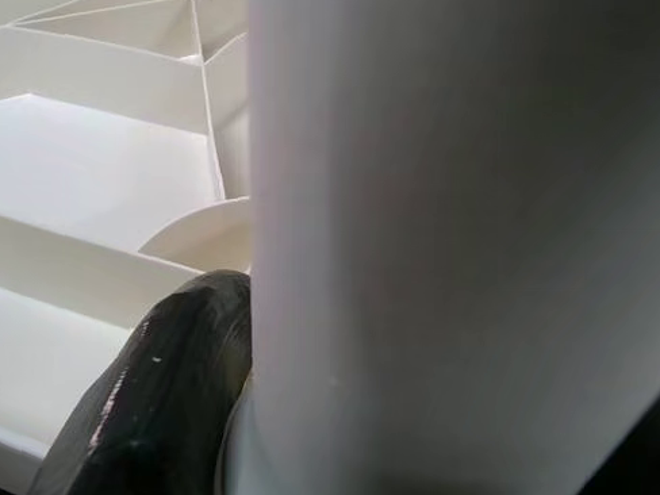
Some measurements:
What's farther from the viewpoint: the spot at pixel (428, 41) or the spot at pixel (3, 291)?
spot at pixel (3, 291)

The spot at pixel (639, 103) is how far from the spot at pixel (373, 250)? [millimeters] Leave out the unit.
27

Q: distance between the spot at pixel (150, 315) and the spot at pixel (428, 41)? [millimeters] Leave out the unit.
47

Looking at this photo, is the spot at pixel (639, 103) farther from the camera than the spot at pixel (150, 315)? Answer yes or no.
no

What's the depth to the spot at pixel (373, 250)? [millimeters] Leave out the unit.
55

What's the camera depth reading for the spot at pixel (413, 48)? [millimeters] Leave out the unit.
45

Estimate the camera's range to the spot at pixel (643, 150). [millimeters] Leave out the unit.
48

